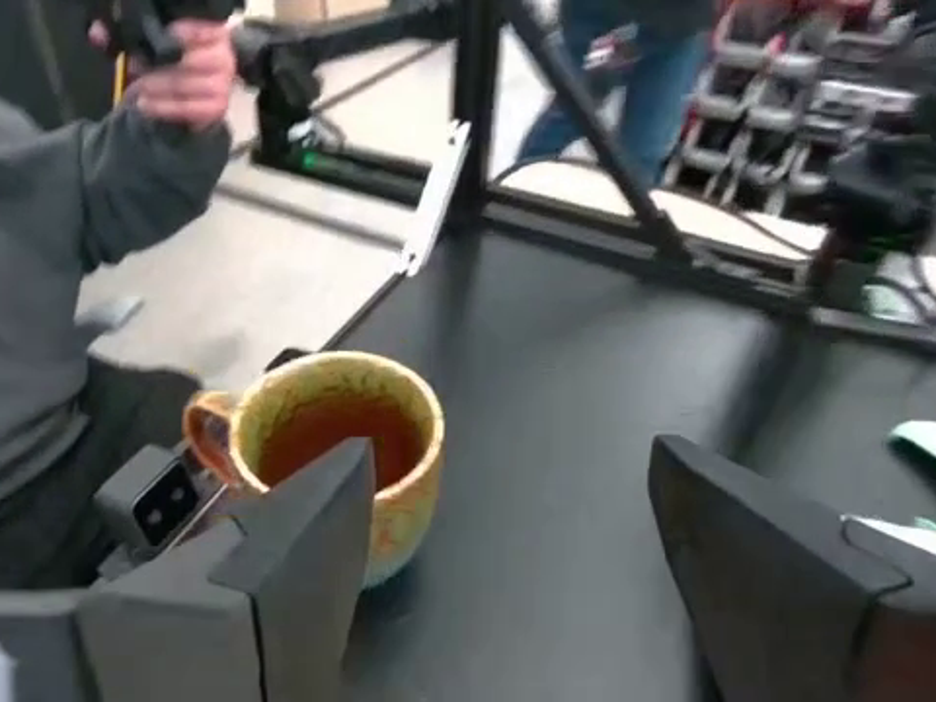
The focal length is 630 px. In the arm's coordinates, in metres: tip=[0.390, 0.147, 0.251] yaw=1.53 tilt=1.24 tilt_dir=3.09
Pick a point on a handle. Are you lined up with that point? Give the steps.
Handle: at (209, 408)
Where the gripper would land, going straight down: below the image
Error right in the image ≈ -0.130 m
Error up in the image ≈ 0.159 m
Image right, in the arm's axes = (cos(yaw), sin(yaw)) = (cos(1.53), sin(1.53)) = (0.041, 0.999)
Image up, in the arm's axes = (-sin(yaw), cos(yaw)) = (-0.999, 0.041)
Move = error right * image right + error up * image up = -0.130 * (0.041, 0.999) + 0.159 * (-0.999, 0.041) = (-0.164, -0.123) m
Goal = tip + move = (0.390, 0.147) + (-0.164, -0.123) = (0.226, 0.024) m
Distance to move = sqrt((-0.164)^2 + (-0.123)^2) = 0.205 m
Lined up (within 0.02 m)? 0.205 >= 0.02, so no
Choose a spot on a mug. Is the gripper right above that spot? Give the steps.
Mug: at (340, 396)
Where the gripper would land, going straight down: below the image
Error right in the image ≈ -0.065 m
Error up in the image ≈ 0.178 m
Image right, in the arm's axes = (cos(yaw), sin(yaw)) = (cos(1.53), sin(1.53)) = (0.041, 0.999)
Image up, in the arm's axes = (-sin(yaw), cos(yaw)) = (-0.999, 0.041)
Move = error right * image right + error up * image up = -0.065 * (0.041, 0.999) + 0.178 * (-0.999, 0.041) = (-0.180, -0.058) m
Goal = tip + move = (0.390, 0.147) + (-0.180, -0.058) = (0.210, 0.089) m
Distance to move = sqrt((-0.180)^2 + (-0.058)^2) = 0.189 m
Lined up (within 0.02 m)? 0.189 >= 0.02, so no
